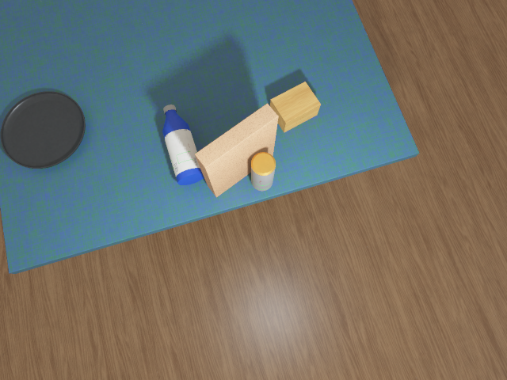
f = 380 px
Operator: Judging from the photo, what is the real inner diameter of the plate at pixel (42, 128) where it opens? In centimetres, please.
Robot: Approximately 20.4 cm.
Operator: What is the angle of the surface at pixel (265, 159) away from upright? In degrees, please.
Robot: Approximately 89°.
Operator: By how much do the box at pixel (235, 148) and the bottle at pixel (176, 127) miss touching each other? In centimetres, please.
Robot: Approximately 1.8 cm.
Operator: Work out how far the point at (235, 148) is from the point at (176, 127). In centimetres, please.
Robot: Approximately 23.9 cm.
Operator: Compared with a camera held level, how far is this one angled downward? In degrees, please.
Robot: Approximately 75°.
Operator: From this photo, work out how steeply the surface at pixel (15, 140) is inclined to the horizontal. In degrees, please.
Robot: Approximately 1°.
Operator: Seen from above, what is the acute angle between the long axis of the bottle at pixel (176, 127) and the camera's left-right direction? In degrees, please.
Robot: Approximately 71°.
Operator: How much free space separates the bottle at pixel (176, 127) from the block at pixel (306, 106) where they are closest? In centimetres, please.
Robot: Approximately 20.9 cm.
